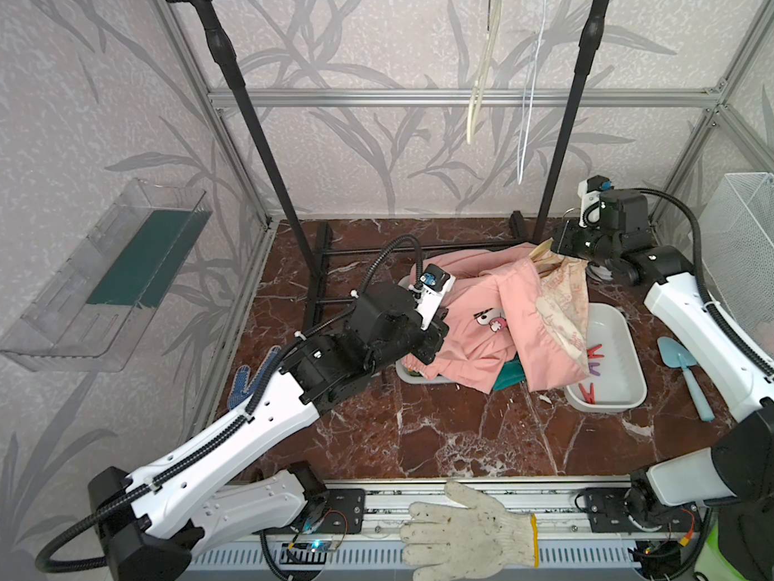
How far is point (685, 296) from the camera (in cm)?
51.9
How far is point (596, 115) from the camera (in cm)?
102.6
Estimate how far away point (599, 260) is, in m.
0.660
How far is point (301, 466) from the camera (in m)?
0.679
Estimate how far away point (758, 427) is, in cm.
40.9
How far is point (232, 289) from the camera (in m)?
1.104
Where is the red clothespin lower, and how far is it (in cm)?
(588, 396), 88.2 cm
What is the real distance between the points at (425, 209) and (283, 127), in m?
0.447
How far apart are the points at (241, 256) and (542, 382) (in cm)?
88.3
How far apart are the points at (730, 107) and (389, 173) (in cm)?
85.2
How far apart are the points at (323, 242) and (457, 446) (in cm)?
63.1
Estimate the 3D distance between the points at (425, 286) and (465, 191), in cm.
67.3
